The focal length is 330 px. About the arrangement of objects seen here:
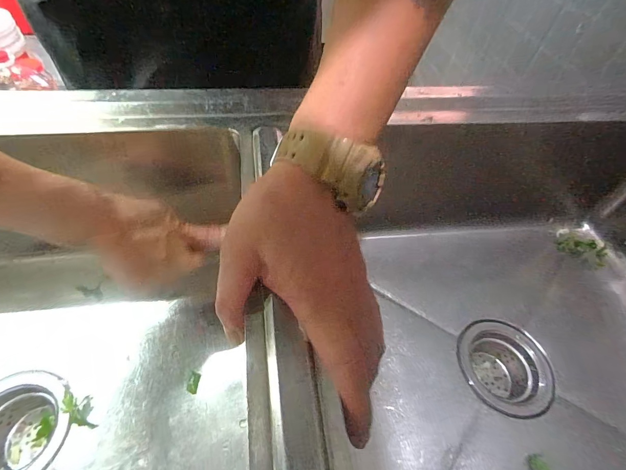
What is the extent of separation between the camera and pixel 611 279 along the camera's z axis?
19.96 inches

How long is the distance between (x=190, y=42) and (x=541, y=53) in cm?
71.1

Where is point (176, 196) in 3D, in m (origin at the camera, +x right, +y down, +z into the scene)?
(-0.165, -0.047, 0.396)

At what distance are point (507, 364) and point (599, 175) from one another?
14.03 inches

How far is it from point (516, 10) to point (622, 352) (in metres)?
0.729

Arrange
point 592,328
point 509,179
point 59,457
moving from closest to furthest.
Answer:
point 59,457 → point 592,328 → point 509,179

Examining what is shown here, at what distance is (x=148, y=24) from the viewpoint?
407 mm

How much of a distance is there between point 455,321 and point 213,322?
0.313 metres

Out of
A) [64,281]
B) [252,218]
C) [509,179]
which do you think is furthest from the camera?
[509,179]

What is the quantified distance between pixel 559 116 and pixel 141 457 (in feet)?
2.856

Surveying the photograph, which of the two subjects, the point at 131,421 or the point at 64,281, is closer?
the point at 131,421

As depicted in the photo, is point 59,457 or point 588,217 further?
point 588,217

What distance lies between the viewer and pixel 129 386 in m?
0.359

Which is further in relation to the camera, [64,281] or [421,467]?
[64,281]

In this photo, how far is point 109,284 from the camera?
422 millimetres

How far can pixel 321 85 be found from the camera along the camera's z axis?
22.2 cm

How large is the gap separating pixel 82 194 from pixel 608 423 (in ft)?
1.951

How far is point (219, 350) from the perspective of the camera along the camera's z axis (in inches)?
15.11

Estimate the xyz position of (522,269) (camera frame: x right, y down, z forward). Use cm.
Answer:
(34.5, 5.7, 55.8)

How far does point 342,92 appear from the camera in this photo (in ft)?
0.704

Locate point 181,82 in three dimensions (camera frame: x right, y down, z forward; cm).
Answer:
(-18.2, -21.1, 45.1)

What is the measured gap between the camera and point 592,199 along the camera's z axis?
56.1 cm

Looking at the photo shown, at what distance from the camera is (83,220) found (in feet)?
0.928
